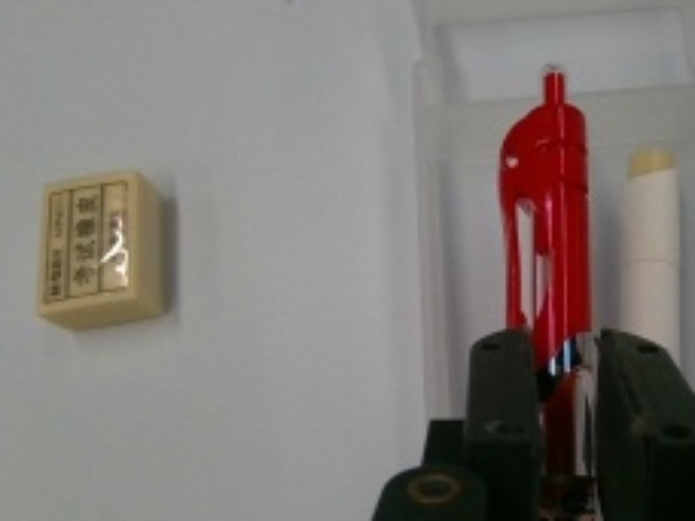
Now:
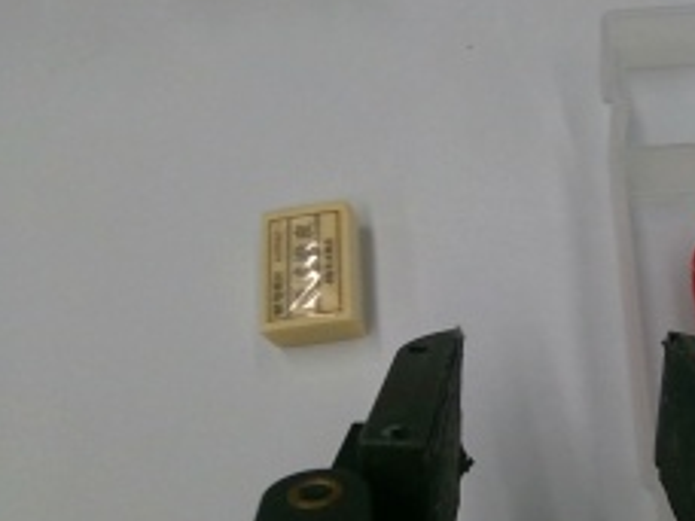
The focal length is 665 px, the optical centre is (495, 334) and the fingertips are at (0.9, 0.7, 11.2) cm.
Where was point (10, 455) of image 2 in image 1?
out of view
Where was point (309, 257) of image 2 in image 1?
[92, 232]
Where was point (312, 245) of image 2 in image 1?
[96, 219]
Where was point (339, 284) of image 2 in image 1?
[126, 261]
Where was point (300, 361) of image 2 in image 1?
[92, 344]
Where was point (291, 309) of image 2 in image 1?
[70, 289]
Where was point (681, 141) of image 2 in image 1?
[503, 97]
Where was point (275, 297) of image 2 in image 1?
[53, 276]
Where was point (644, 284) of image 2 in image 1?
[455, 255]
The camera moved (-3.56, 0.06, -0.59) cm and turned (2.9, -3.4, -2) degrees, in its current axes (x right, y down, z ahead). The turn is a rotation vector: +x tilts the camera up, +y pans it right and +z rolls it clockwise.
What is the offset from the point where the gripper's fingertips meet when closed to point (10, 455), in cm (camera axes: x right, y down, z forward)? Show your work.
Match in image 1: out of view, so can't triangulate
Depth by eye ≈ 16.1 cm
Right of the camera ≈ -11.9 cm
Down from the camera ≈ 3.0 cm
From the fingertips = (right, down, depth) - fingertips = (-11.9, 3.0, 16.1) - (0.9, 0.7, 11.2) = (-12.8, 2.3, 4.9) cm
If I closed now, would that point be between the fingertips? no
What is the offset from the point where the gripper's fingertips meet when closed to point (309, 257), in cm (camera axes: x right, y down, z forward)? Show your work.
Match in image 1: (92, 232)
Lens distortion: small
With the camera's turn undone = (92, 232) rotated by (-2.9, 3.4, 2) degrees = (150, 256)
Shift in x = 150 - 309 = -159 px
Pixels from centre = 150 - 495 = -345 px
Depth = (focal length · move right - pixels from centre · move ahead) / shift = (665 · (-3.56) - (-345) · (-0.59)) / (-159) = (-2367.4 - 203.55) / (-159) = -2570.95 / (-159) = 16.2 cm
Right of the camera = (x - centre x) · depth / focal length = (309 - 495) · 16.2 / 665 = -4.5 cm
Down from the camera = (y - centre y) · depth / focal length = (257 - 334) · 16.2 / 665 = -1.9 cm
From the fingertips = (right, down, depth) - fingertips = (-4.5, -1.9, 16.2) - (0.9, 0.7, 11.2) = (-5.4, -2.6, 5.0) cm
If I closed now, would that point be between the fingertips? no
